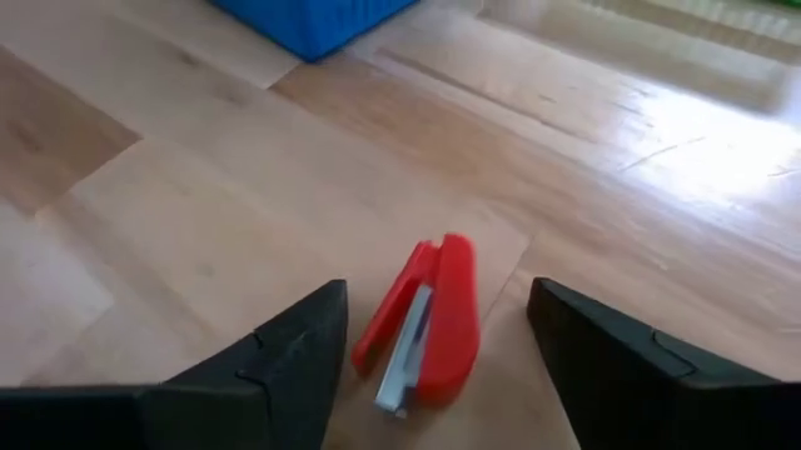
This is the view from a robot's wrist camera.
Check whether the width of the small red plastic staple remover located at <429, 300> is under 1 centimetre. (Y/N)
N
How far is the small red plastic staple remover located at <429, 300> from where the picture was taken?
Roughly 9.9 centimetres
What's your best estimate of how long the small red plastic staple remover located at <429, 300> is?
Roughly 4.0 centimetres
